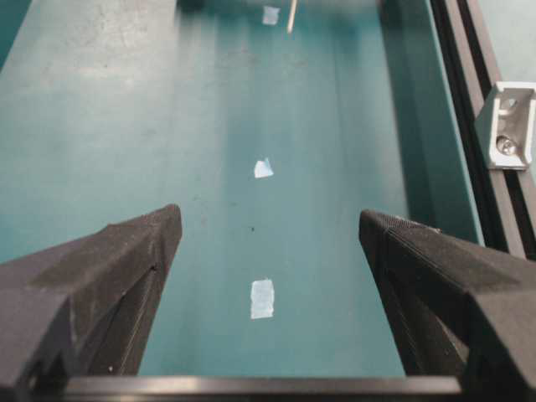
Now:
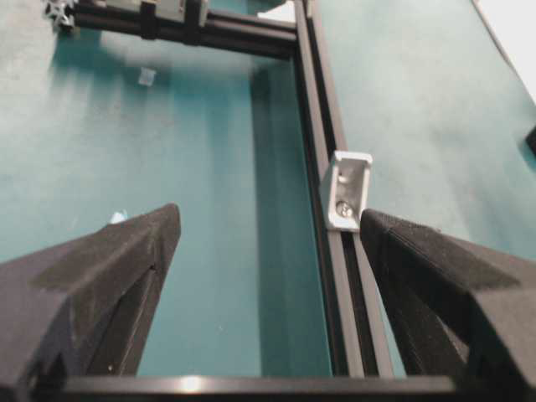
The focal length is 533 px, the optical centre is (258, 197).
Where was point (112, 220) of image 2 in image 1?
[254, 169]
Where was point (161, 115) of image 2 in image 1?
[290, 56]
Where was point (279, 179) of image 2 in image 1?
[421, 115]
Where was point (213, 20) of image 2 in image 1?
out of view
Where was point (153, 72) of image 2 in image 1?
[276, 9]
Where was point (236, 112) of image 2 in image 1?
[368, 45]
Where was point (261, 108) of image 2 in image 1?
[394, 38]
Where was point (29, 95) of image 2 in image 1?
[159, 47]
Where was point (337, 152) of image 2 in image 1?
[498, 83]
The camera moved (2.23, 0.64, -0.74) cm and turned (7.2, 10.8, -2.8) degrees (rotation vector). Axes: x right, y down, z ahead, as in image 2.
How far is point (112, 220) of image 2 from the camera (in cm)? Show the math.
In image 1: (254, 169)
Lens distortion: small
With the camera's turn undone = (254, 169) rotated by (-7.2, -10.8, 2.8) degrees = (152, 234)
Parallax in x = 152 - 112 = 40 px
Pixels from centre = 152 - 258 = -106 px
Depth = (focal length × move right - pixels from centre × move ahead) / parallax = (533 × 2.23 - (-106) × (-0.74)) / 40 = (1188.59 - 78.44) / 40 = 1110.15 / 40 = 27.8 cm
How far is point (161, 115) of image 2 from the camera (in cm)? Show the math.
In image 1: (290, 56)
Lens distortion: small
With the camera's turn undone = (290, 56) rotated by (-7.2, -10.8, 2.8) degrees = (195, 125)
Parallax in x = 195 - 161 = 34 px
Pixels from centre = 195 - 258 = -63 px
Depth = (focal length × move right - pixels from centre × move ahead) / parallax = (533 × 2.23 - (-63) × (-0.74)) / 34 = (1188.59 - 46.62) / 34 = 1141.97 / 34 = 33.6 cm
